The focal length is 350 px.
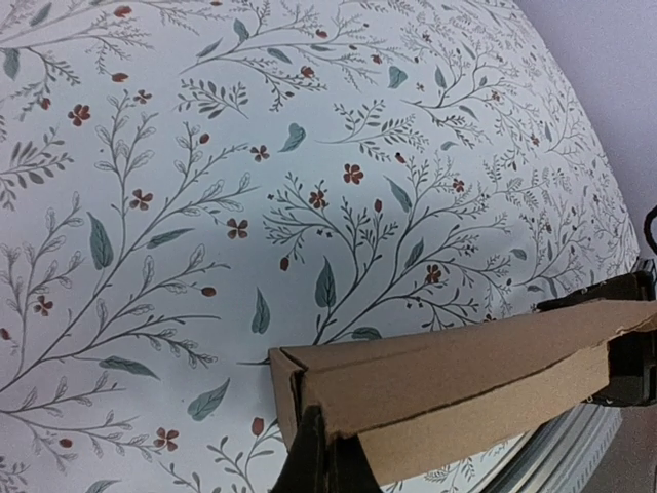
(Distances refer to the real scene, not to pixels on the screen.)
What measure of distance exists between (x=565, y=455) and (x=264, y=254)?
1.270 feet

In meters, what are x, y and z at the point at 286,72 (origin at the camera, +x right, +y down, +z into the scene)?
(-0.030, -0.131, 0.250)

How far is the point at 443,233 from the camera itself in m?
0.269

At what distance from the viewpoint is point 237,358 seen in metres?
0.190

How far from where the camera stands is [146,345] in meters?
0.172

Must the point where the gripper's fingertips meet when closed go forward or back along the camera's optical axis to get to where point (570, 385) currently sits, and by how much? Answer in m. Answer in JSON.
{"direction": "forward", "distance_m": 0.030}

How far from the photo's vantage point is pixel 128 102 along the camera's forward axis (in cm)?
19.8

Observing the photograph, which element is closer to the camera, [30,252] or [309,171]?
[30,252]

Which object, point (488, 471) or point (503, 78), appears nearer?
point (488, 471)

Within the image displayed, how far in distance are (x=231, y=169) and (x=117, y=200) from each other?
2.95 inches

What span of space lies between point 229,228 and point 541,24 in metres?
0.737

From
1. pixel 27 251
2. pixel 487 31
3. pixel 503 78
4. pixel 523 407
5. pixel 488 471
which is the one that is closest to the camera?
pixel 523 407

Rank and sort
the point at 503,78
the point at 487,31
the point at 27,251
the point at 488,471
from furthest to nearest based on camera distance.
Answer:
1. the point at 487,31
2. the point at 503,78
3. the point at 488,471
4. the point at 27,251

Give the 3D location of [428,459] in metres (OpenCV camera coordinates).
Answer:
(0.037, 0.078, 0.105)

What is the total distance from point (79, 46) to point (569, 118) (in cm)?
62.4

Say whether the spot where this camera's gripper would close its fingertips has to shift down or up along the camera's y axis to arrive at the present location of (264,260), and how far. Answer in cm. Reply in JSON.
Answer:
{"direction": "up", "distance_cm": 4.1}

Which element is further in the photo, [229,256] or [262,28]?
[262,28]

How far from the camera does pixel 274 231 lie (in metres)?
0.217

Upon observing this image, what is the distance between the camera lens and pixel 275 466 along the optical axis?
6.7 cm

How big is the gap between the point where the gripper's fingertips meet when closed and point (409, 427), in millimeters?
34

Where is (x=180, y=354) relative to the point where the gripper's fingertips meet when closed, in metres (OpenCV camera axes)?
(-0.082, 0.011, 0.086)

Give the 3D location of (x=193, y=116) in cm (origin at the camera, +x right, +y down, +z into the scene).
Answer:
(-8.8, -8.4, 21.4)

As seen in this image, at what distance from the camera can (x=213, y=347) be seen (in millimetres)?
186

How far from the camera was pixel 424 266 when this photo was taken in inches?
10.01

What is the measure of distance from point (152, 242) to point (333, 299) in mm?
117

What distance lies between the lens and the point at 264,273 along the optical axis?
0.683 feet

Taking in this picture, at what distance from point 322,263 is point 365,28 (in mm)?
240
